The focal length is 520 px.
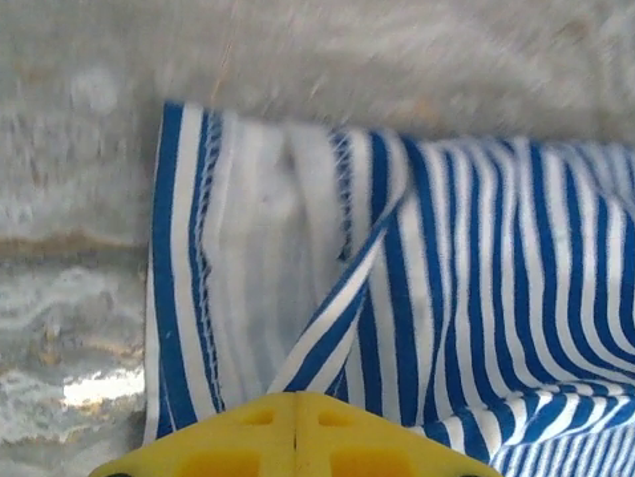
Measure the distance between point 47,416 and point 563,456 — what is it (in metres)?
0.221

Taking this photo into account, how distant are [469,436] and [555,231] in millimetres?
75

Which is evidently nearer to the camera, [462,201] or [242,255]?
[242,255]

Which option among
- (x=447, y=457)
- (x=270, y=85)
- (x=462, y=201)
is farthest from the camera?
(x=462, y=201)

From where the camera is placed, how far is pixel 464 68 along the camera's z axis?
15.8cm

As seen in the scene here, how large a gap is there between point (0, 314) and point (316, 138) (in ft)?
0.302

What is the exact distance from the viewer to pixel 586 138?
0.622 ft

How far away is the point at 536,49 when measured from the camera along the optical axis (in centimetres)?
16.8

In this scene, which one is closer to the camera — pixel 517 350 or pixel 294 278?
pixel 294 278

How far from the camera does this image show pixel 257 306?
14.7 cm

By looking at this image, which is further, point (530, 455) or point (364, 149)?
point (530, 455)

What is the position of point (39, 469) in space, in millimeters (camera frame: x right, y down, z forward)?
(-77, 64, 140)

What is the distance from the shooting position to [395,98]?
151 mm

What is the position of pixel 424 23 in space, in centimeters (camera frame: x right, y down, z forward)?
(3.0, -6.1, 14.8)

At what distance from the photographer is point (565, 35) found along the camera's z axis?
0.560 feet

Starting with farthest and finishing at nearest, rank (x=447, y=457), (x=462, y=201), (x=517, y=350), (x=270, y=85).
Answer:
(x=517, y=350) > (x=462, y=201) > (x=270, y=85) > (x=447, y=457)

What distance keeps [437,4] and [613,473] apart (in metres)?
0.244

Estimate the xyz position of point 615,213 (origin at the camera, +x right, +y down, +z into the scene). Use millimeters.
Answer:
(107, -9, 193)

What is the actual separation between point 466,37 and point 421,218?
5.5 cm

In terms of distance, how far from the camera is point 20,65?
0.358 feet

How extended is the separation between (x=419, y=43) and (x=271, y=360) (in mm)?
100

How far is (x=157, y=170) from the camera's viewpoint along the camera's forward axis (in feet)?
0.421

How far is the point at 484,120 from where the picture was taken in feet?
0.550
